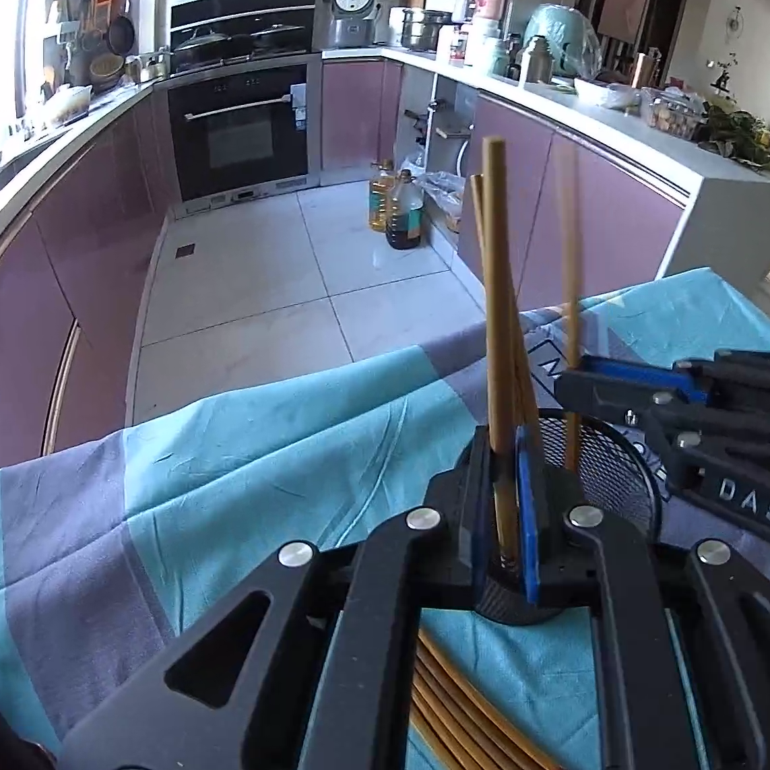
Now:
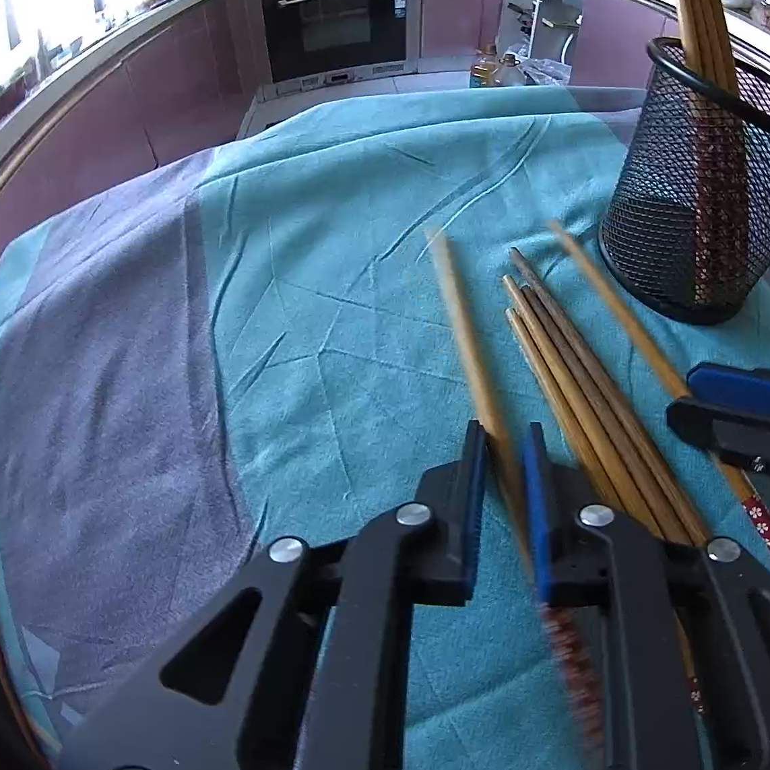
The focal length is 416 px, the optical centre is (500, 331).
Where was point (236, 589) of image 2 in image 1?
on the gripper
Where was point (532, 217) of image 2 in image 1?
hidden
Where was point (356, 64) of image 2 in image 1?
[261, 180]
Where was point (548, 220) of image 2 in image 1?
hidden
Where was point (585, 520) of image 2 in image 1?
on the gripper
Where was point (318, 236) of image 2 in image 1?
hidden
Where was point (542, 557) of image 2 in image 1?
on the gripper
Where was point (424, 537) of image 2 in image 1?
on the gripper
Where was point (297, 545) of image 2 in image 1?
on the gripper
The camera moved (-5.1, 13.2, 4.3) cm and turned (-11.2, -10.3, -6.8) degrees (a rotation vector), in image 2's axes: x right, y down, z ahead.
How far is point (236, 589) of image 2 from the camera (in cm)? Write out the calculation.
Same point in image 1: it moves with the camera, so can't triangulate
Depth ≈ 5.0 cm
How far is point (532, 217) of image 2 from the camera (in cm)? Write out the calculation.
Same point in image 1: hidden, so can't triangulate
Depth ≈ 18.6 cm
